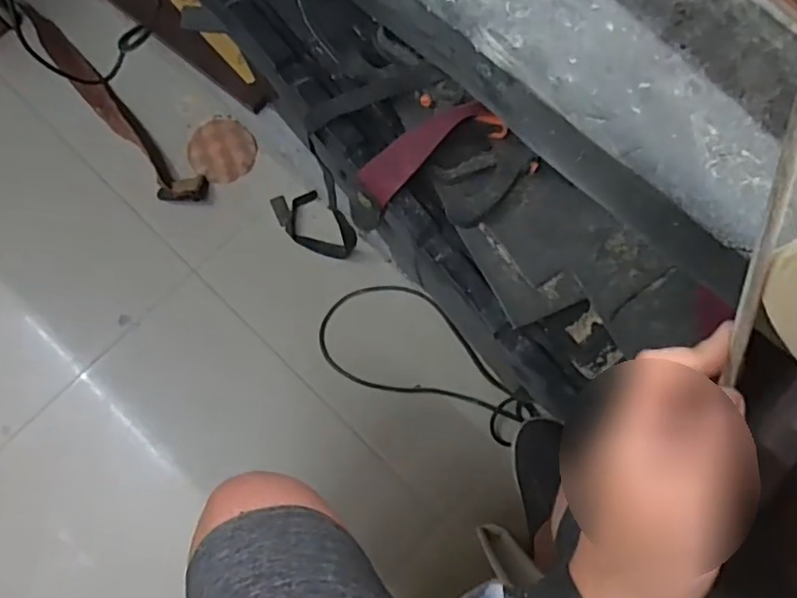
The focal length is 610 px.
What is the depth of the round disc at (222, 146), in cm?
113.9
